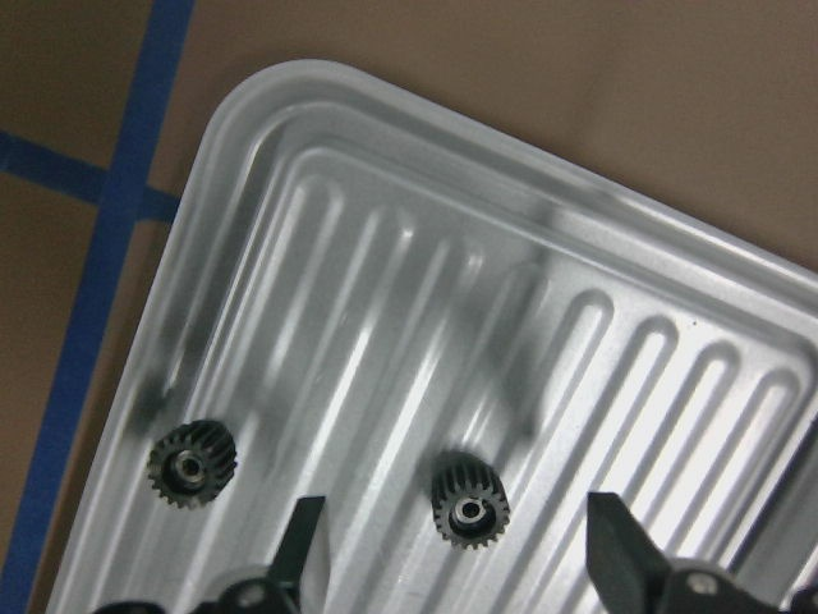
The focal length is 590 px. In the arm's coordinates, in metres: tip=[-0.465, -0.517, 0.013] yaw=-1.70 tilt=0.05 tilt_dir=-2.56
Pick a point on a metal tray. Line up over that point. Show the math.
Metal tray: pixel (263, 96)
Where the gripper would land: (453, 510)
Error right in the picture: about -0.046 m
Error up in the picture: about 0.111 m
Picture right, in the arm's axes = (cos(yaw), sin(yaw)) = (cos(-1.70), sin(-1.70)) = (-0.129, -0.992)
Picture up, in the arm's axes = (-sin(yaw), cos(yaw)) = (0.992, -0.129)
Move = error right * picture right + error up * picture up = -0.046 * (-0.129, -0.992) + 0.111 * (0.992, -0.129) = (0.116, 0.031) m
New position = tip + move = (-0.465, -0.517) + (0.116, 0.031) = (-0.349, -0.486) m
Length of the move = sqrt(0.116^2 + 0.031^2) = 0.120 m
Lined up already (within 0.02 m)? 0.120 >= 0.02, so no
